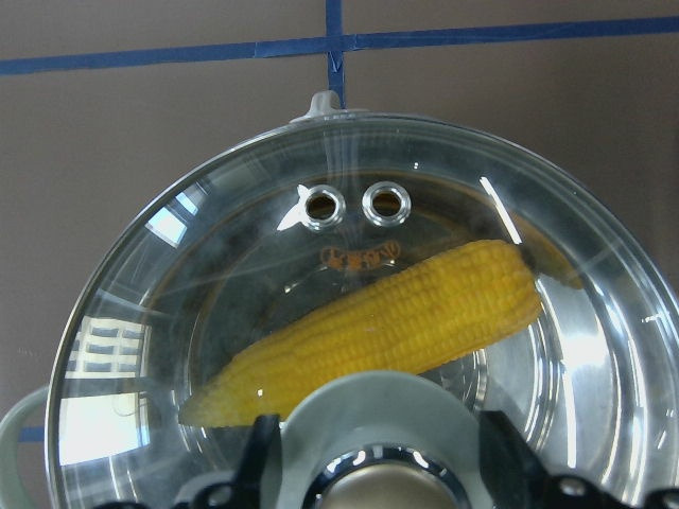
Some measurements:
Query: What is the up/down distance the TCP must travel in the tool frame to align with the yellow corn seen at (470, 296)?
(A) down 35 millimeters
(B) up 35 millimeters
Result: (B)
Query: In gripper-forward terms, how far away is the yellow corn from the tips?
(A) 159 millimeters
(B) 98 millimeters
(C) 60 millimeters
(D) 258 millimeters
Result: (C)
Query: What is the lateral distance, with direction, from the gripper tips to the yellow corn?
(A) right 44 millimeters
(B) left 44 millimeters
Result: (A)
